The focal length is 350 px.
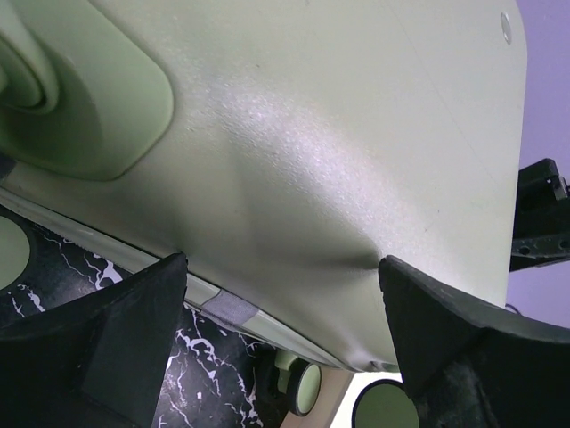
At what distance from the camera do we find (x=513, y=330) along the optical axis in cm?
7.0

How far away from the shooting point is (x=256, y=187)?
0.118 metres

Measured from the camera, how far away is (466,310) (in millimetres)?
85

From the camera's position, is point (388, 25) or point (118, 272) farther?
point (118, 272)

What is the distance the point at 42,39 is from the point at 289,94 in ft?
0.226

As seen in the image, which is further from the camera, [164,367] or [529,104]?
[529,104]

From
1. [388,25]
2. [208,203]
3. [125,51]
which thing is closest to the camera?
[125,51]

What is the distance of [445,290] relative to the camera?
0.102 m

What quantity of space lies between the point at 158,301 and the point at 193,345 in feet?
0.755

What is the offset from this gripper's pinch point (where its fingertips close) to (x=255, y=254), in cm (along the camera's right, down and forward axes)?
(-1.0, -0.5, -1.3)

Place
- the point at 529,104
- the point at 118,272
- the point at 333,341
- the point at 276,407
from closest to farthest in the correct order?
the point at 333,341
the point at 118,272
the point at 276,407
the point at 529,104

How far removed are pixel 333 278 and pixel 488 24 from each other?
243 millimetres

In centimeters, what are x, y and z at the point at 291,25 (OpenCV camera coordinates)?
(0.2, -6.5, 11.6)

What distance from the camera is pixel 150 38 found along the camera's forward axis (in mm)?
90

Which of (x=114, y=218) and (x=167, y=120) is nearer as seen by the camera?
(x=167, y=120)

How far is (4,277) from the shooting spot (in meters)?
0.198

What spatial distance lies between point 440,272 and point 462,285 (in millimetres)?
27

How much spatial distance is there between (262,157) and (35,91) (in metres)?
0.063

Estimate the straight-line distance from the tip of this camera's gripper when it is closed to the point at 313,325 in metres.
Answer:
0.046

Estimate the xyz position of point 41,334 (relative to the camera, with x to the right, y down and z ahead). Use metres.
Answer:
(-0.045, 0.022, 0.063)

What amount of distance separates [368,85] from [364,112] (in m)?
0.012

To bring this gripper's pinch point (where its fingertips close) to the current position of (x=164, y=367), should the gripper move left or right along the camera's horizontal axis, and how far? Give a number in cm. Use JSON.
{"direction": "left", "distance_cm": 4.2}

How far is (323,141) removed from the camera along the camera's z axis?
0.128 meters

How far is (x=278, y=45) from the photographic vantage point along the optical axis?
4.46 inches

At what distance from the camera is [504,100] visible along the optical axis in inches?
10.53

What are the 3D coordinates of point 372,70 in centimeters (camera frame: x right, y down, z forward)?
(3.7, -6.3, 14.8)

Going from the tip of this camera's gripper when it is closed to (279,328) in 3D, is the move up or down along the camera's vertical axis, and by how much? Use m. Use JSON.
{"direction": "down", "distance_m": 0.038}
